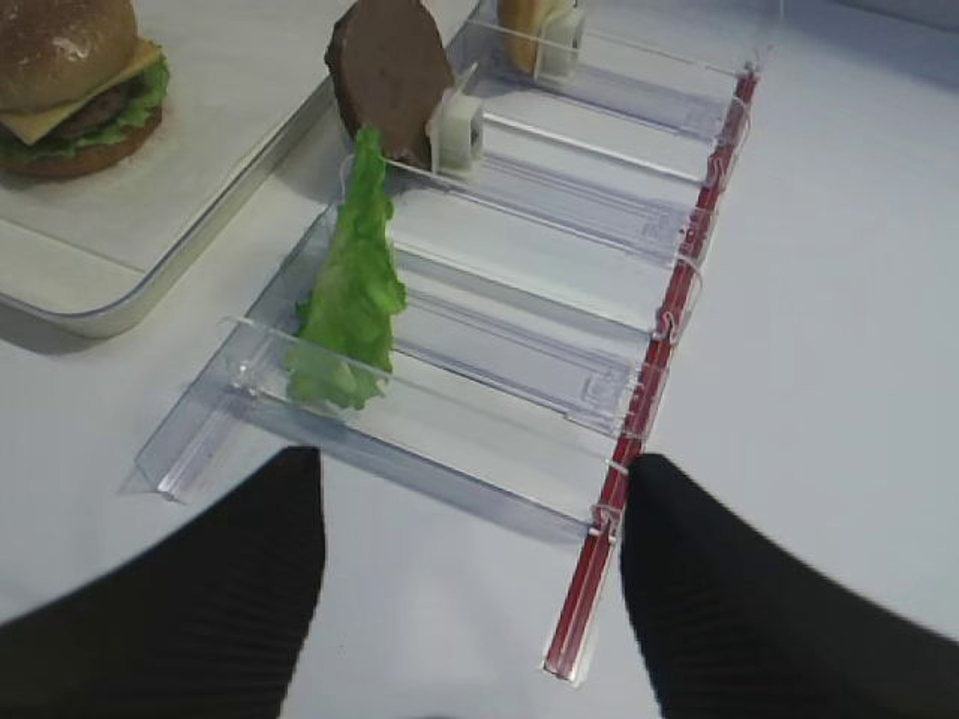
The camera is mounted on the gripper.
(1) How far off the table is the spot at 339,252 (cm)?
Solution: 6.6
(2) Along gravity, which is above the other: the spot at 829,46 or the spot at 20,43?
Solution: spot at 20,43
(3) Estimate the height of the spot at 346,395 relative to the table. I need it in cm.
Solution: 2.3
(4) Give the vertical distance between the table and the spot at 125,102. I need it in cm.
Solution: 2.8
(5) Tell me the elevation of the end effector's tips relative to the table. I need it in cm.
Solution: 16.8
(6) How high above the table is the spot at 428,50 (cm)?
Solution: 5.2
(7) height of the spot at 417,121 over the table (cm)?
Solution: 3.4
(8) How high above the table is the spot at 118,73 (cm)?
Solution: 4.8
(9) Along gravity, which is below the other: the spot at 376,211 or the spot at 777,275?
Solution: spot at 777,275
